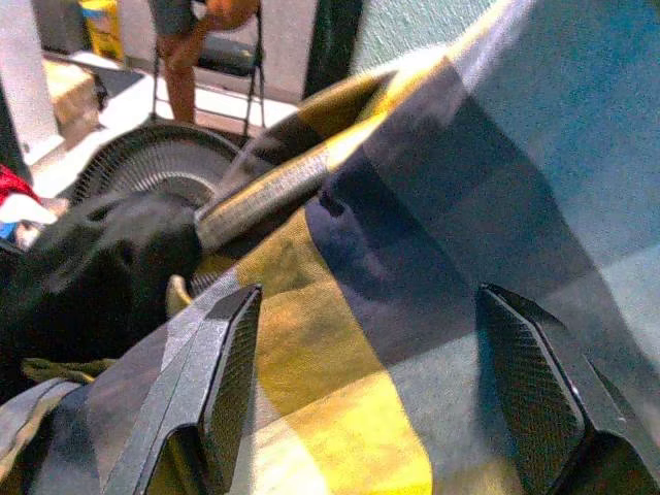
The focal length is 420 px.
Work out how far the floor fan at x=155, y=176 is from the camera's viewpoint. Tell me briefly. About 658mm from the camera.
What's the distance to the spot at pixel x=648, y=407 from the camera position? Tell me briefly. Depth: 94mm.
What's the depth of the spot at pixel x=390, y=47 in this frame? Tell me briefly. About 343mm from the camera.
which is nearer, the spot at pixel x=498, y=103 or the spot at pixel x=599, y=459
Answer in a sentence. The nearer one is the spot at pixel x=599, y=459.
Give me the depth of the spot at pixel x=340, y=243. Answer in a sentence. The depth is 116mm.
Determine the distance from the spot at pixel x=491, y=322 to the floor fan at x=155, y=176. Tell me briefly. Best guess: 652mm.
